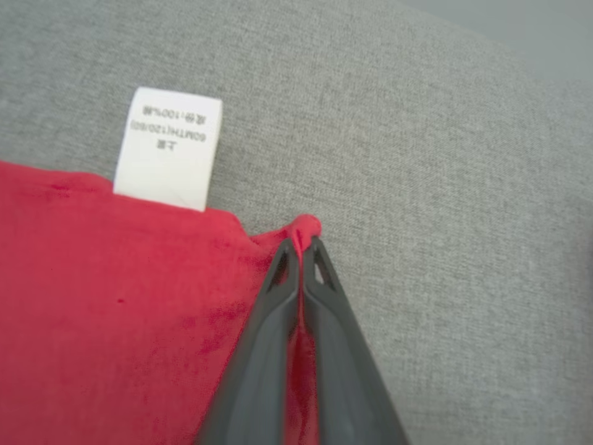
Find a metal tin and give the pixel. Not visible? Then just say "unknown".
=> unknown
Point to a white care label, then give the depth in mm. Not visible? Then just say "unknown".
=> (167, 148), 86 millimetres
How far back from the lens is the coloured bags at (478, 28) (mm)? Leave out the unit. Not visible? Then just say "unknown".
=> unknown
What's the depth of the spot at (339, 139) in this frame (mm)? Leave out the unit.
=> 130
